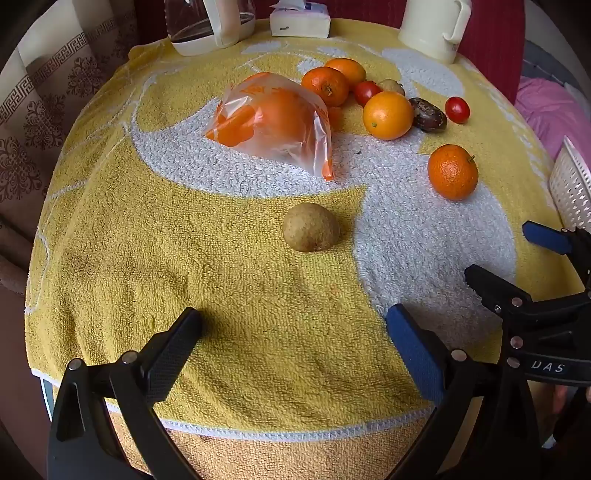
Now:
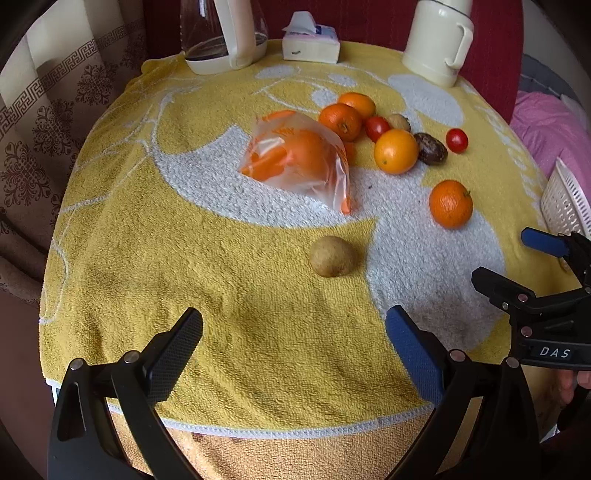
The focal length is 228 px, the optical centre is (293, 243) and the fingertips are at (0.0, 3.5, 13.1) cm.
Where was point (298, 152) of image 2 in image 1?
[270, 112]
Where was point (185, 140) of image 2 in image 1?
[164, 117]
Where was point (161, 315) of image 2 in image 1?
[127, 297]
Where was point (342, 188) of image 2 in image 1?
[323, 150]
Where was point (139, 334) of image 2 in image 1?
[106, 318]
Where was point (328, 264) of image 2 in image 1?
[302, 235]
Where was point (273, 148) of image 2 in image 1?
[241, 108]
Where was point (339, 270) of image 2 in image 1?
[316, 242]
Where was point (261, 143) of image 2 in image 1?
[228, 104]
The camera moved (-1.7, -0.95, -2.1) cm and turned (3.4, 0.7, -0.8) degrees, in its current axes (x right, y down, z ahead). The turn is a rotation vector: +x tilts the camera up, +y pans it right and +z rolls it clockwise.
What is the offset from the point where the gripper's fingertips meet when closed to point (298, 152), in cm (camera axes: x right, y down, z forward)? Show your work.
Same point in image 1: (270, 112)
Lens distortion: too large to triangulate
Depth by eye ≈ 13.1 cm
Right of the camera ≈ 0.3 cm
Down from the camera ≈ -5.5 cm
From the fingertips = (right, down, depth) - fingertips = (0.3, -5.5, 13.1) - (0.0, 3.5, 13.1) = (0.3, -9.0, 0.0) cm
Would the fingertips close on that exact spot? no
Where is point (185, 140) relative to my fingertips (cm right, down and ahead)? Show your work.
Same point in image 1: (164, 117)
Lens distortion: too large to triangulate
Depth by eye ≈ 20.3 cm
Right of the camera ≈ -11.3 cm
Down from the camera ≈ -10.9 cm
From the fingertips = (right, down, depth) - fingertips = (-11.3, -10.9, 20.3) - (0.0, 3.5, 13.1) = (-11.3, -14.4, 7.2) cm
Would the fingertips close on that exact spot? no
